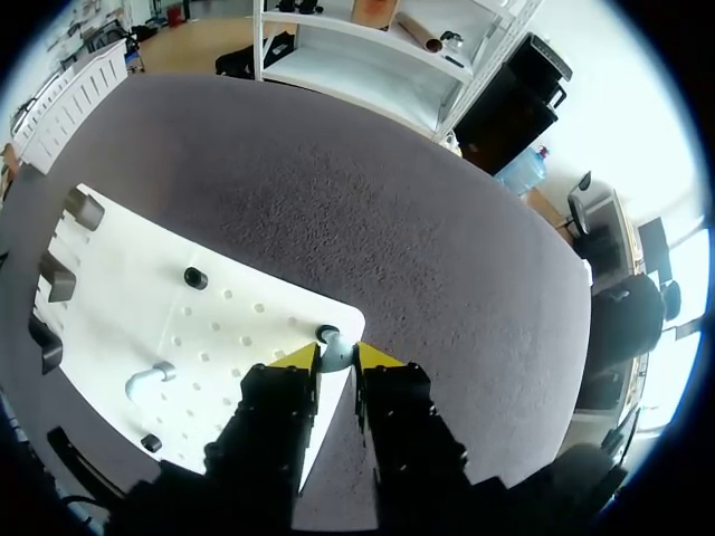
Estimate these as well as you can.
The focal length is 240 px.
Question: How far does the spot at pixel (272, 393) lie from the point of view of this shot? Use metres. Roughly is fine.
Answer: 0.07 metres.

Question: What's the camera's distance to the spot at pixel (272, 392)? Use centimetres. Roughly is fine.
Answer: 7 centimetres.

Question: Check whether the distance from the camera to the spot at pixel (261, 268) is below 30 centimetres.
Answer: Yes.

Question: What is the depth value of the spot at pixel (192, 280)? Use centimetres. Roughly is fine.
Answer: 11 centimetres.

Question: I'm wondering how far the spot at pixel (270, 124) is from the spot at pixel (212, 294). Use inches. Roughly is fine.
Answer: 6 inches.

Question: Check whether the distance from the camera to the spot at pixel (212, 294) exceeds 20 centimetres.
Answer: No.

